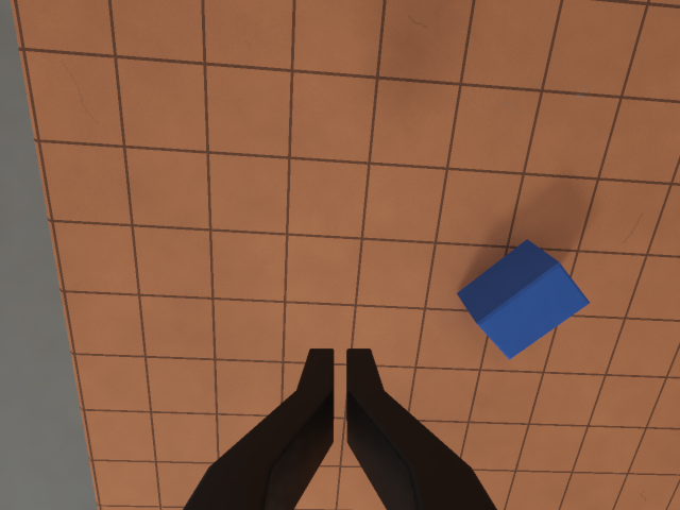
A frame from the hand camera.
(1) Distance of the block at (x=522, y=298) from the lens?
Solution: 15.5 cm
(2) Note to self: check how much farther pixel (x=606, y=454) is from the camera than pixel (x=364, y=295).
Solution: 3.7 cm
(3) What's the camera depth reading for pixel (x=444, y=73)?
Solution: 15.3 cm
